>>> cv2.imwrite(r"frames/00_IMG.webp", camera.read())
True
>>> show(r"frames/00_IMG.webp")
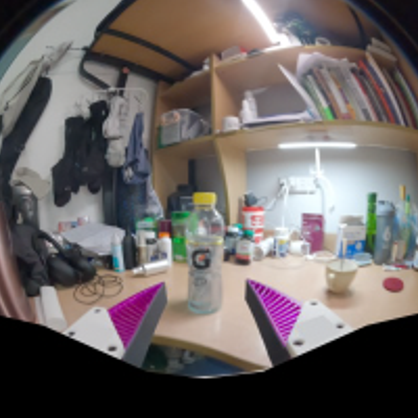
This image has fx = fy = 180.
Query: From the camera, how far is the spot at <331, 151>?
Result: 72.8 centimetres
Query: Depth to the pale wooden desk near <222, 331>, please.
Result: 25.5 centimetres
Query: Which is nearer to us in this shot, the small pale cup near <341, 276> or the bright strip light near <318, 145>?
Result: the small pale cup
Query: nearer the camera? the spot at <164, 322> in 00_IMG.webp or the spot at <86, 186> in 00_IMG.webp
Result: the spot at <164, 322> in 00_IMG.webp
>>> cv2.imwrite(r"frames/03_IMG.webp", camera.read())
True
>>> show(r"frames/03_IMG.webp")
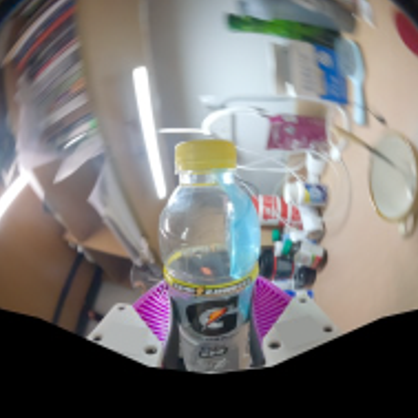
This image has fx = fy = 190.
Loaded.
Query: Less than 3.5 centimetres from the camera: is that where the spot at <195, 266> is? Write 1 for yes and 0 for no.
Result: 0
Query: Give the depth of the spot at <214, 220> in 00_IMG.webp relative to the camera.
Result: 32.4 centimetres
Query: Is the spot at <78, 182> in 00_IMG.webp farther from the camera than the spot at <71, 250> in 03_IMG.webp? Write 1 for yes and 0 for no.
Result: 0
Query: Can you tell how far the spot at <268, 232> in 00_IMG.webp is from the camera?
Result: 82.9 centimetres
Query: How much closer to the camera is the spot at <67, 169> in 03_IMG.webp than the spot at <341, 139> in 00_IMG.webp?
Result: 10.8 centimetres
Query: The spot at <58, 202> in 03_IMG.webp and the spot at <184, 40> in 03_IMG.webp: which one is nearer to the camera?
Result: the spot at <184, 40> in 03_IMG.webp
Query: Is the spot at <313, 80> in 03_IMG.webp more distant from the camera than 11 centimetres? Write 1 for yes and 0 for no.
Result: 1
